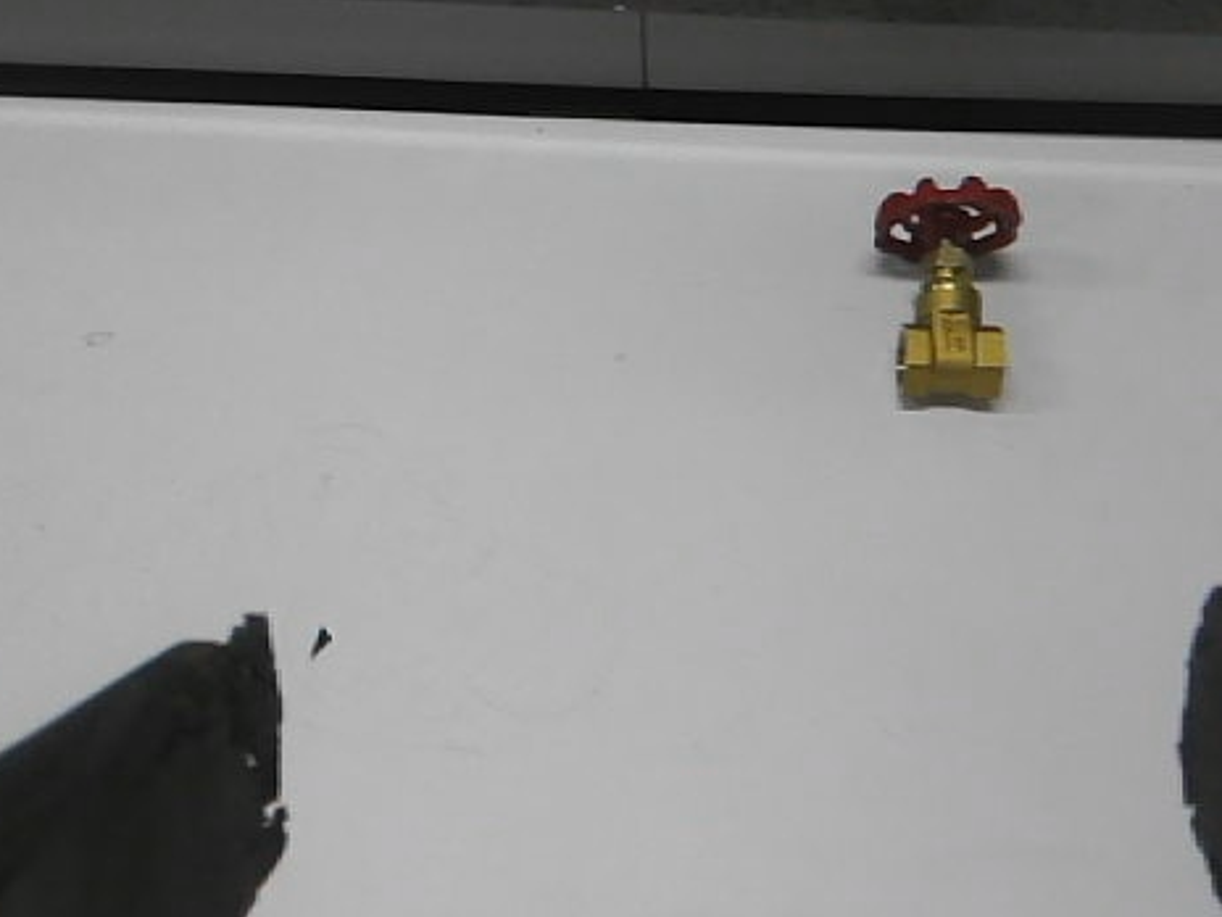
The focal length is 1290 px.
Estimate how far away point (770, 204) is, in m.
0.493
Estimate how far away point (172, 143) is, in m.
0.506
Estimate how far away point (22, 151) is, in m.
0.502
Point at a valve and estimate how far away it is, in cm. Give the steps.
Position in the image: (949, 359)
Edges: (948, 191), (948, 399)
Size in the image = 399 - 191 = 208 px
True size: about 7.0 cm
Depth = focal length * true size / size in the image = 1290 * 7.0 / 208 = 43.4 cm
